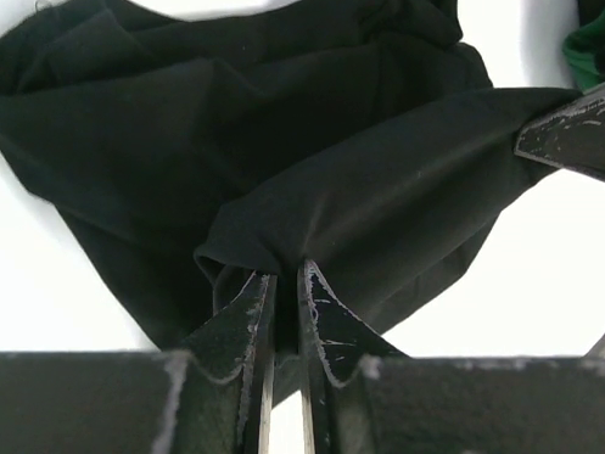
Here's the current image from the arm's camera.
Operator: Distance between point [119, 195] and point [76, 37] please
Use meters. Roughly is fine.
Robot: Best guess: 0.06 meters.
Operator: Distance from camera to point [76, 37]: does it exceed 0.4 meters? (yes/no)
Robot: No.
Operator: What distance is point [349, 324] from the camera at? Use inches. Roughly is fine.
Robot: The camera is 4 inches from point [349, 324].
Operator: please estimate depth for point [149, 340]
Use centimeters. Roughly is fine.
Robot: It's 23 centimeters away.
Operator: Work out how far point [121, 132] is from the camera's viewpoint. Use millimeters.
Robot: About 175 millimeters.
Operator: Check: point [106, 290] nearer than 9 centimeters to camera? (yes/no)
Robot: No.
